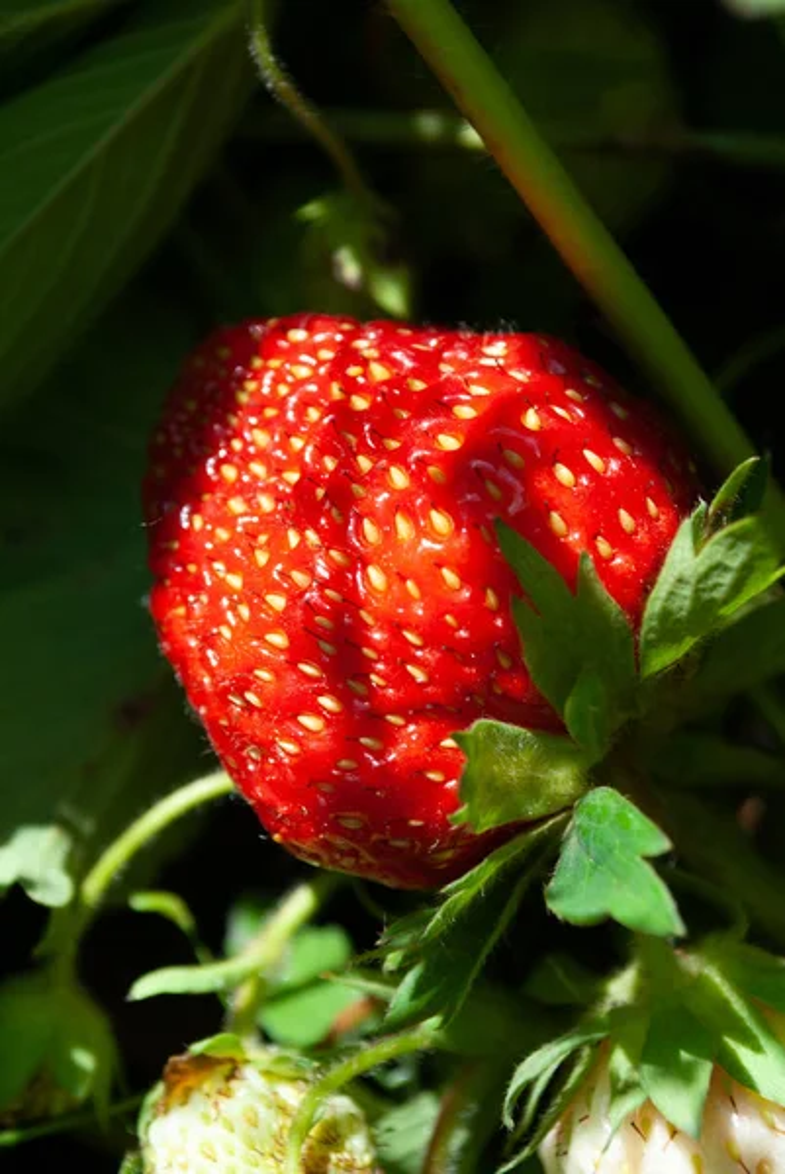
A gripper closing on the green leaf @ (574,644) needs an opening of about 0.6 cm.
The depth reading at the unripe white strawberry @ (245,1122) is 15.7 cm.
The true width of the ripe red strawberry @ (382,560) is 3.4 cm.
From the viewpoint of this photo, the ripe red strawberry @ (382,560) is 15.3 cm away.
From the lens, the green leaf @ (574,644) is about 14.8 cm away.
